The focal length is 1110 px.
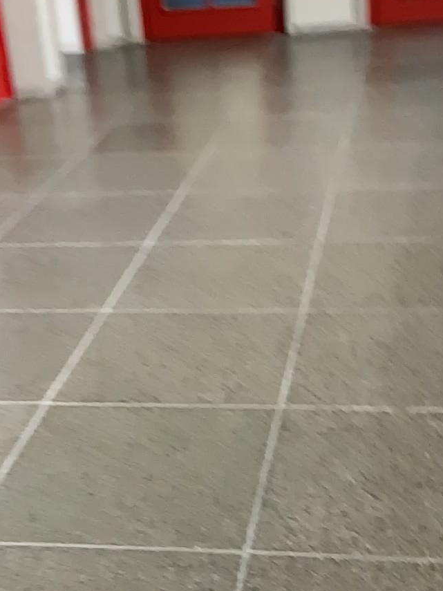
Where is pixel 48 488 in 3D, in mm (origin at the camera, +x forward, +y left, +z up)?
(2782, 435, -485)

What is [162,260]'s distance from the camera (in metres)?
4.22

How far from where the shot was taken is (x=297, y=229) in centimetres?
443

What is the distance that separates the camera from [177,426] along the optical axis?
9.93 ft

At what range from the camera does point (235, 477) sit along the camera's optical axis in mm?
2765

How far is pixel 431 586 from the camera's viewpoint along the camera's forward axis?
7.59 ft

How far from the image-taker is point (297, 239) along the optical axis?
432 centimetres

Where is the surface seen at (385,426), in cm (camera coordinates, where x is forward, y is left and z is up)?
(293, -43, -35)

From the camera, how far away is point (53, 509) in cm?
269

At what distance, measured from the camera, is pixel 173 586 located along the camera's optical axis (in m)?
2.38

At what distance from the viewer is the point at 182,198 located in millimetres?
4898
